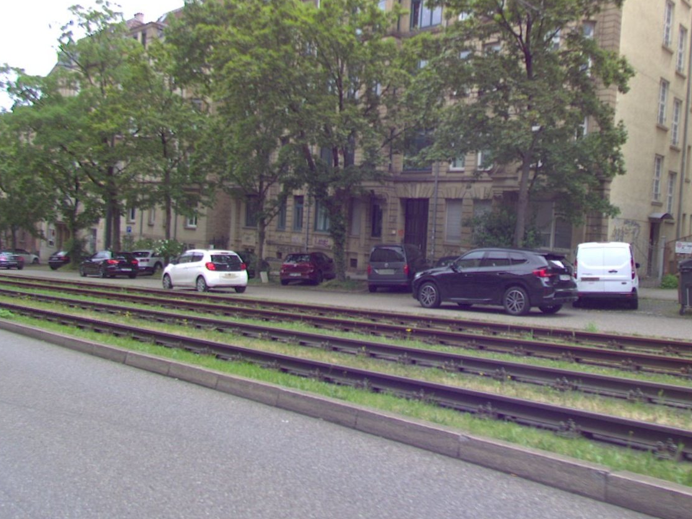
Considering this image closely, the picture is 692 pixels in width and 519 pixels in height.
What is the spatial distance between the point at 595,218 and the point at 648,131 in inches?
215

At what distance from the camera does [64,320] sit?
36.0 feet

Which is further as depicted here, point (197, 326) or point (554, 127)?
point (554, 127)

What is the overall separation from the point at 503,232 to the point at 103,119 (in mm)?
23618

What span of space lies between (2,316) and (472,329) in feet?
27.1

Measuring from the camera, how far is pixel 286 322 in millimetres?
11246

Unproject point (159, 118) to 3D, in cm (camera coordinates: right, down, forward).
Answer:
(-927, -689, 3189)

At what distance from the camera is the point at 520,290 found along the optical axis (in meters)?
14.3

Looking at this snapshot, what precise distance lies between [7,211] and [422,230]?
3865cm

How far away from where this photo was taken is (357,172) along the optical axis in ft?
89.0

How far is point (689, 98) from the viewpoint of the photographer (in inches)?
1109

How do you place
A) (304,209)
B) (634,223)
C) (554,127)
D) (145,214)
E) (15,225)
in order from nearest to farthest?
(554,127) → (634,223) → (304,209) → (145,214) → (15,225)

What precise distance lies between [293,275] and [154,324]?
16.1 metres

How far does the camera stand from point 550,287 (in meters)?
13.7

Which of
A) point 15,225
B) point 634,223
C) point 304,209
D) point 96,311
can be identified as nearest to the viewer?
point 96,311

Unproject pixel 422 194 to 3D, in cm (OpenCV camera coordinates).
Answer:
(368, -306, 2940)

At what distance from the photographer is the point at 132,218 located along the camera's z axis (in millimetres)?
52345

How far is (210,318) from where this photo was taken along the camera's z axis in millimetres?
11255

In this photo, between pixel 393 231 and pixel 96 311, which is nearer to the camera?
pixel 96 311

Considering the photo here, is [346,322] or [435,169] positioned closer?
[346,322]

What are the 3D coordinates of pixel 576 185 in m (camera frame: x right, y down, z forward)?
(7.06, -2.19, 18.24)

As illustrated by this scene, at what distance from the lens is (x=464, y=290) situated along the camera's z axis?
1541cm

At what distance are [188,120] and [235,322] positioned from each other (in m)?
23.6
